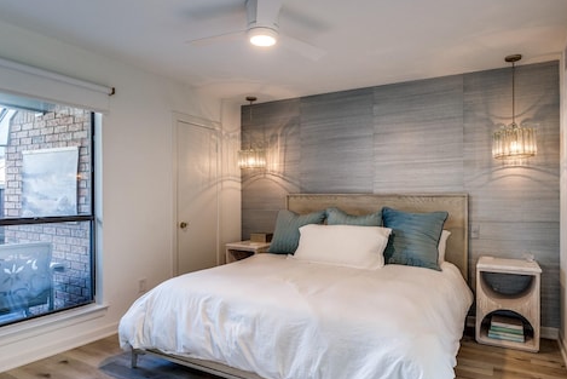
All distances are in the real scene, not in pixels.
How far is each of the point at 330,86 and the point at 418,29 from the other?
1454 mm

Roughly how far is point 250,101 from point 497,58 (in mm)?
2774

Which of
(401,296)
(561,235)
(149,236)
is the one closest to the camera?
(401,296)

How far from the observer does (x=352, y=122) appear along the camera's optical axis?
405cm

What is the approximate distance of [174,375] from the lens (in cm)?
257

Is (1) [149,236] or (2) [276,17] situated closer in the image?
(2) [276,17]

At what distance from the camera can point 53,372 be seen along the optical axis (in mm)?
2663

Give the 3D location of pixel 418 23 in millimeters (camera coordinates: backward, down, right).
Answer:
(-2530, -1171, 963)

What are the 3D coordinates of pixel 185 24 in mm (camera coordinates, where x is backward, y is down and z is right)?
(-2680, -1176, -694)

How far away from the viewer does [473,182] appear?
3376 millimetres

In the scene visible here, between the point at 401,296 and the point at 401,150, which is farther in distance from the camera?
the point at 401,150

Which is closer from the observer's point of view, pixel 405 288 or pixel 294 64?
pixel 405 288

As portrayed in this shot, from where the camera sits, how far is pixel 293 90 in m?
4.17

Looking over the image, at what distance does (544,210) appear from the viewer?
3.06 metres

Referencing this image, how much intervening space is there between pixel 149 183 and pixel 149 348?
5.52 feet

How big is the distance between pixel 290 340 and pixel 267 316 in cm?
19

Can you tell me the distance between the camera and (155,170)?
12.4 feet

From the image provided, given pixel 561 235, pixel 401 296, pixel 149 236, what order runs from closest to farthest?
pixel 401 296 < pixel 561 235 < pixel 149 236

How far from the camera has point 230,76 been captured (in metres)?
3.79

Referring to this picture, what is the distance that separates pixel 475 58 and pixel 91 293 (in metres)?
4.01

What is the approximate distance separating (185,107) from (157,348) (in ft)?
8.44

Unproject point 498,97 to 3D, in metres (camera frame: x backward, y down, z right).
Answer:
(-3.28, -0.86, 2.02)

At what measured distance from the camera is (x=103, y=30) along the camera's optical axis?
2.83 meters
